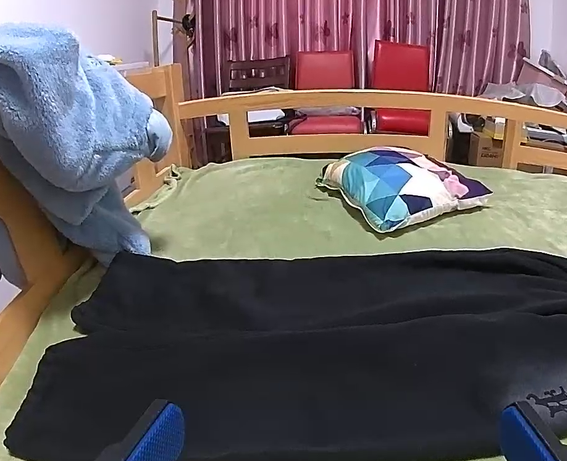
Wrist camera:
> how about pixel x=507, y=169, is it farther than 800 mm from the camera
yes
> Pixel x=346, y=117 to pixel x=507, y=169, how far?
They're about 1038 mm apart.
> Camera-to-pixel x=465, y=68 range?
2265 mm, roughly.
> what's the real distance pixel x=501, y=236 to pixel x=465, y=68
I'd say 2036 mm.
